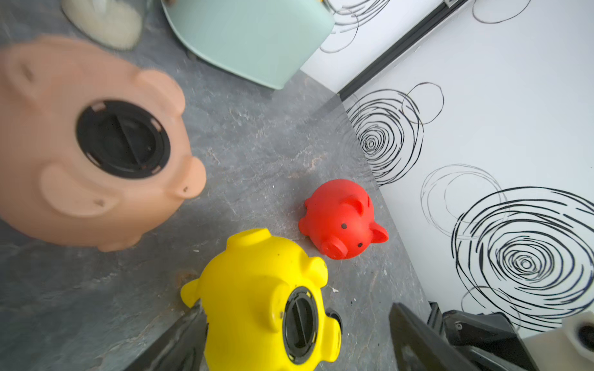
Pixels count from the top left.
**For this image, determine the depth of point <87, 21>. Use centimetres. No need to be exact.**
21 centimetres.

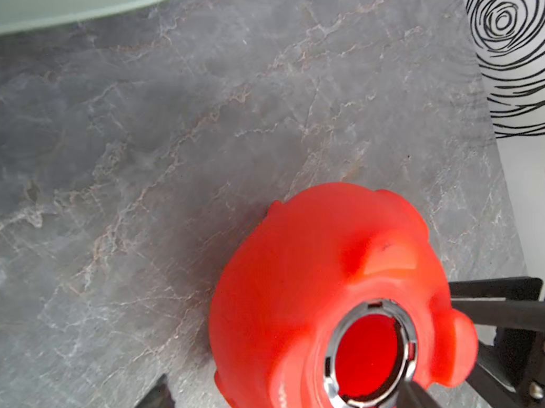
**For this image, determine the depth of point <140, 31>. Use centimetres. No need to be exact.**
19 centimetres.

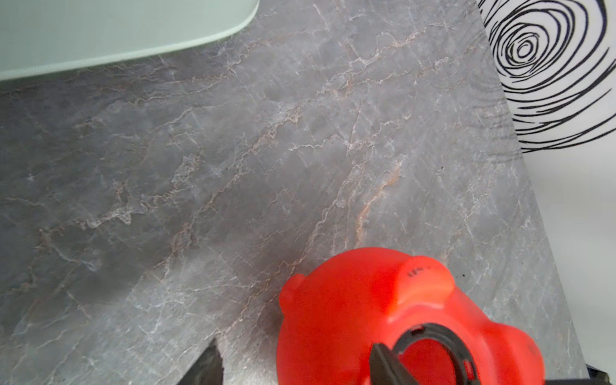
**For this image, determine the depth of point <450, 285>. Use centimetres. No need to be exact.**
11 centimetres.

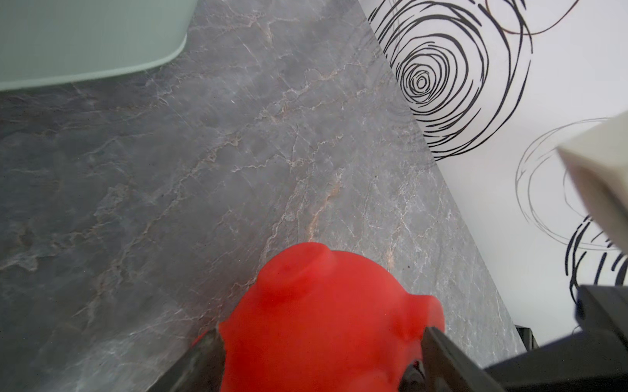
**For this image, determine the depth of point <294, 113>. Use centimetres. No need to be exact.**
26 centimetres.

